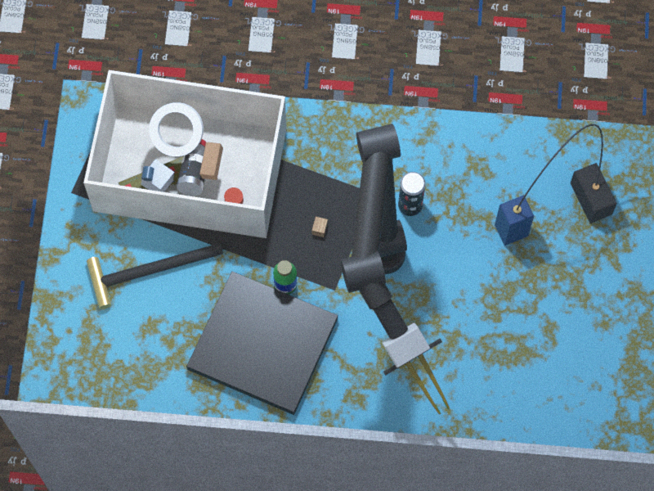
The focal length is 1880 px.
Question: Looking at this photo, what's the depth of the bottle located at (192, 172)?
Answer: 3.98 m

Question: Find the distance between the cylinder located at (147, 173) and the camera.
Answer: 3.97 m

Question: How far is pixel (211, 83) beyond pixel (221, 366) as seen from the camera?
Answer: 0.93 m

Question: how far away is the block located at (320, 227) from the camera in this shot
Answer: 4.04 m

